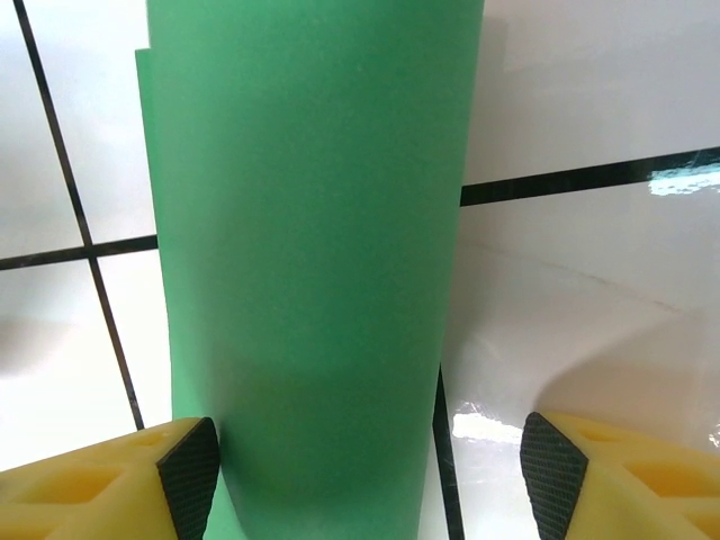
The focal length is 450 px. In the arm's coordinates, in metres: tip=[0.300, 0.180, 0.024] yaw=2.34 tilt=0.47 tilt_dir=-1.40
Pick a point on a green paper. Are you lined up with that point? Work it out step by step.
Green paper: at (306, 123)
Going straight down, the gripper lands at: (369, 438)
Gap right in the picture ≈ -0.002 m
Gap up in the picture ≈ 0.061 m
Picture right, in the arm's axes = (cos(yaw), sin(yaw)) = (cos(2.34), sin(2.34)) = (-0.696, 0.718)
Picture up, in the arm's axes = (-sin(yaw), cos(yaw)) = (-0.718, -0.696)
Move = gap right * picture right + gap up * picture up = -0.002 * (-0.696, 0.718) + 0.061 * (-0.718, -0.696) = (-0.042, -0.044) m
Target = tip + move = (0.300, 0.180) + (-0.042, -0.044) = (0.258, 0.136) m
Length of the move = sqrt((-0.042)^2 + (-0.044)^2) = 0.061 m
Lined up (within 0.02 m)? 0.061 >= 0.02, so no
